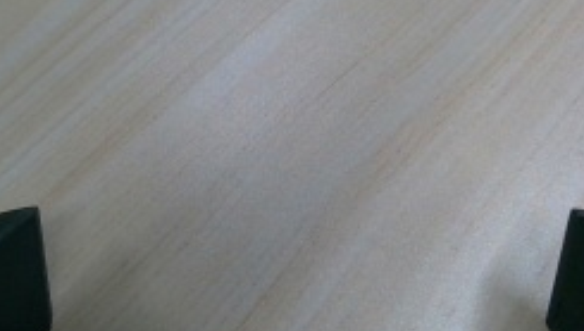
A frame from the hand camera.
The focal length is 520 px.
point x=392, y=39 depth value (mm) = 132
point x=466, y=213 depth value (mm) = 109
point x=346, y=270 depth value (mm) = 102
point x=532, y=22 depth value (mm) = 138
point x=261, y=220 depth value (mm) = 105
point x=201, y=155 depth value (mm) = 112
